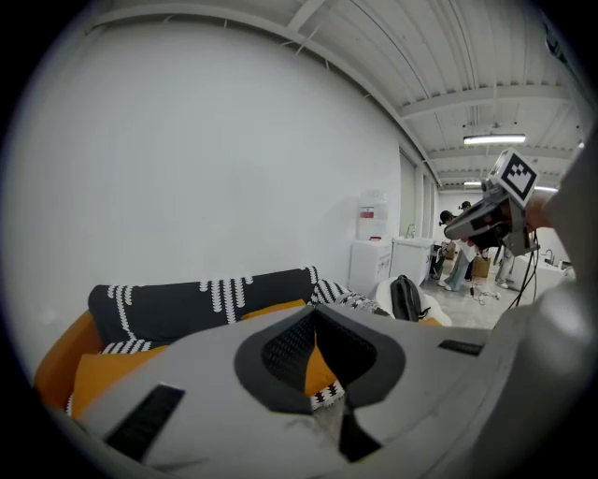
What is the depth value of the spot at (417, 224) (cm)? Roughly 274.2 cm
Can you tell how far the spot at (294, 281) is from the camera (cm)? Roughly 91.1 cm
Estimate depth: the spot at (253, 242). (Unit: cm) Roughly 79.2 cm
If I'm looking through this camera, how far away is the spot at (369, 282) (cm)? Roughly 106.1 cm
